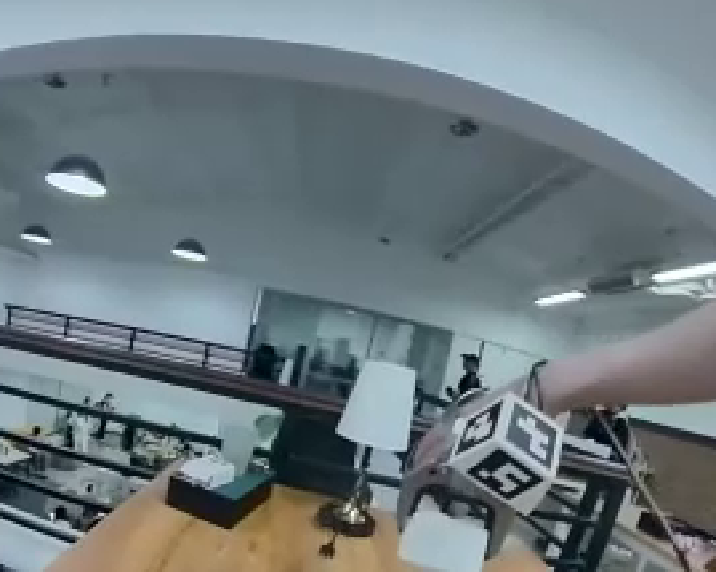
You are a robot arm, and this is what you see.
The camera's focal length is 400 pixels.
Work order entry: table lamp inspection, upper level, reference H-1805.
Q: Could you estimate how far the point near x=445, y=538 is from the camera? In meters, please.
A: 0.38 metres.
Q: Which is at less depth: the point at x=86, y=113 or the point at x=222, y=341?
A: The point at x=86, y=113.
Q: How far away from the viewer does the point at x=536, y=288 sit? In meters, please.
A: 6.29 metres.
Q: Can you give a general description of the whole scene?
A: A wooden table on an upper level holds a lamp with a white shade and a dark box, while an arm reaches in from the right near a cube covered in black-and-white markers. Behind it are railings, a glass-walled room and a person in dark clothing, with a busy lower floor visible at the left. Dome-shaped lights hang from the pale ceiling.
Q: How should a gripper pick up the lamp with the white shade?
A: Grasp it by its metal stem or base rather than the shade, and keep it upright.
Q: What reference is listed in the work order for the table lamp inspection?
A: The listed reference is H-1805.
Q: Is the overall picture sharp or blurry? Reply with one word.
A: Blurry
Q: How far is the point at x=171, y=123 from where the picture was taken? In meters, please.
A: 4.16 metres.
